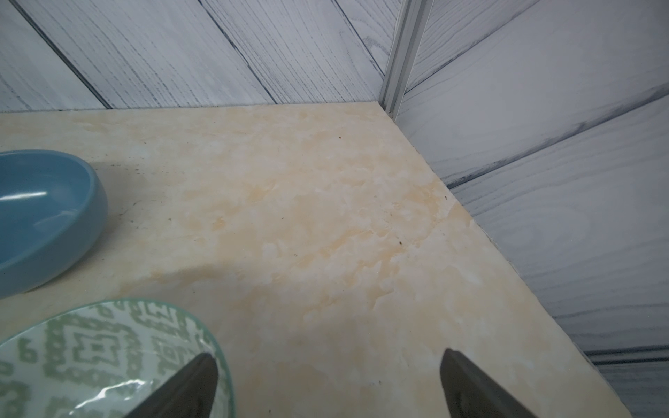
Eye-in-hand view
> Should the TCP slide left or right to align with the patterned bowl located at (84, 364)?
Left, that's it.
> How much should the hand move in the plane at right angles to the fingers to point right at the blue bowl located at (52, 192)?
You'd go 230 mm to the left and 21 mm up.
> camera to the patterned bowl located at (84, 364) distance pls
The camera is 113 mm from the patterned bowl located at (84, 364).
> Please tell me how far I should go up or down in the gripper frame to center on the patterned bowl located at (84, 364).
The up/down offset of the patterned bowl located at (84, 364) from the tool axis, in the gripper's own frame, is 22 mm down.
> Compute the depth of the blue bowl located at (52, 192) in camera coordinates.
The blue bowl located at (52, 192) sits about 192 mm away.
